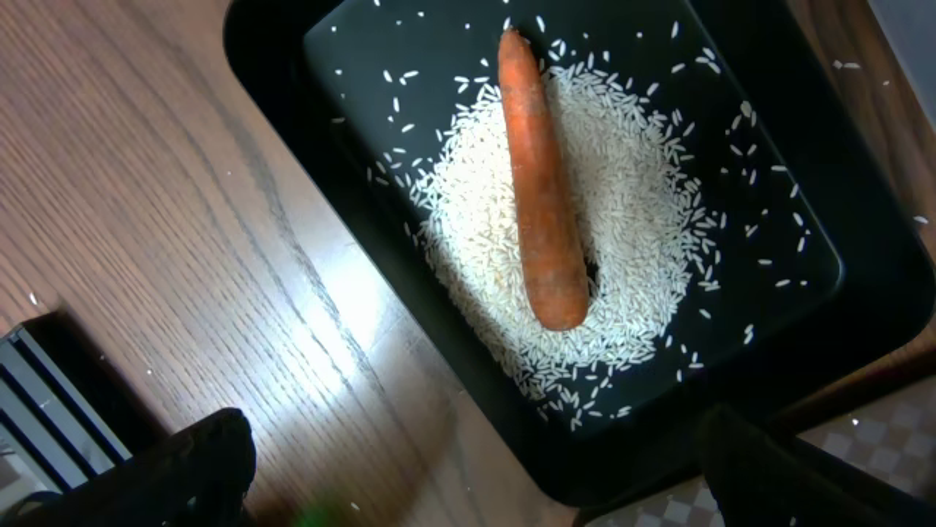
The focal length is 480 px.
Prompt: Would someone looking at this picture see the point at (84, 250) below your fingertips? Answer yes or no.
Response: No.

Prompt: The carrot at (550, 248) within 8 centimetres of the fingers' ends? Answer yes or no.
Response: no

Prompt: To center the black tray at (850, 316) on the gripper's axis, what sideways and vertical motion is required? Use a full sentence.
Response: It's 17.7 centimetres to the right and 4.6 centimetres down in the gripper's frame.

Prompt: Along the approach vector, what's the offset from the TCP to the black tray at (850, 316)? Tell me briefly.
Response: That'd be 11.5 centimetres.

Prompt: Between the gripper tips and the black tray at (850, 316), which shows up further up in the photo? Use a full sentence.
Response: The black tray at (850, 316) is further up in the photo.

